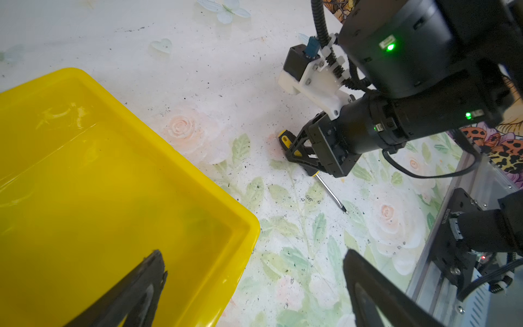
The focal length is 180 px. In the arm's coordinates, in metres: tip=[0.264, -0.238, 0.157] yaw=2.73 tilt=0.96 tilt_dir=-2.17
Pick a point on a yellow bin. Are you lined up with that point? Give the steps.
Yellow bin: at (84, 169)
Where the gripper would land if it went straight down: (231, 262)
Offset right in the image ≈ -0.163 m
Offset up in the image ≈ 0.088 m
Image right, in the arm's axes = (cos(yaw), sin(yaw)) = (cos(2.73), sin(2.73)) = (-0.916, 0.400)
Image up, in the arm's axes = (-sin(yaw), cos(yaw)) = (-0.400, -0.916)
Move = offset right × image right + offset up × image up = -0.163 × (-0.916, 0.400) + 0.088 × (-0.400, -0.916) = (0.114, -0.146) m
New position = tip + move = (0.264, -0.238) + (0.114, -0.146) = (0.378, -0.384) m
Length of the move = √(0.114² + (-0.146)²) = 0.185 m
Lined up (within 0.02 m)? 0.185 ≥ 0.02, so no
